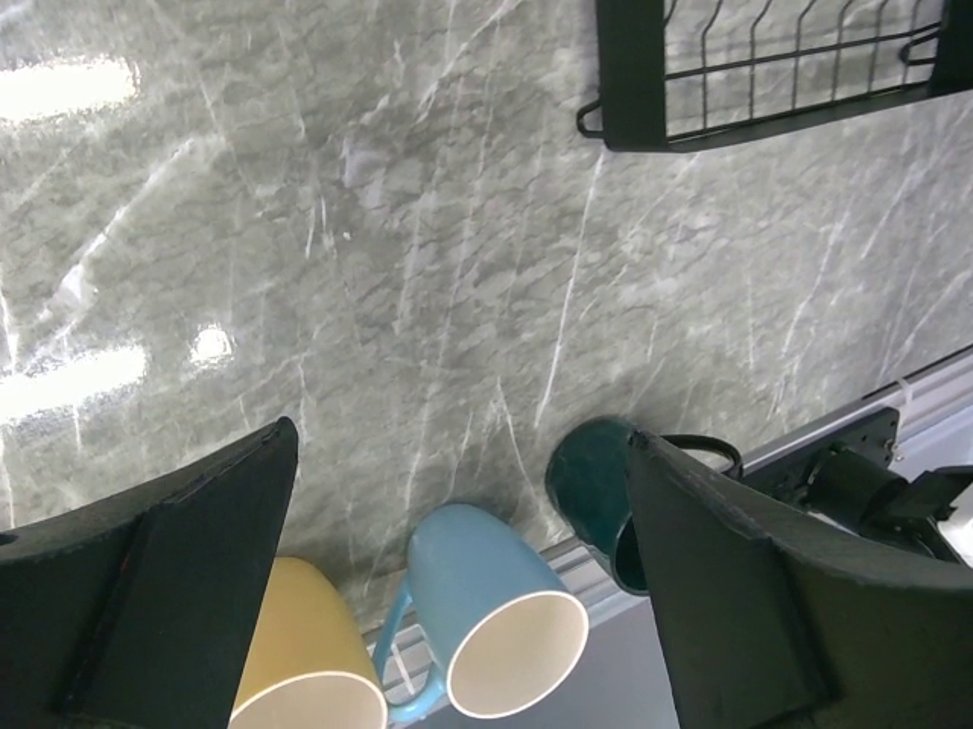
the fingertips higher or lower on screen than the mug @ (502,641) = higher
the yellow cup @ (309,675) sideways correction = 2.7 inches left
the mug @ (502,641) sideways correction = 0.6 inches right
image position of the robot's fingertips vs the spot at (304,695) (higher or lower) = higher
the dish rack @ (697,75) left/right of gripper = right
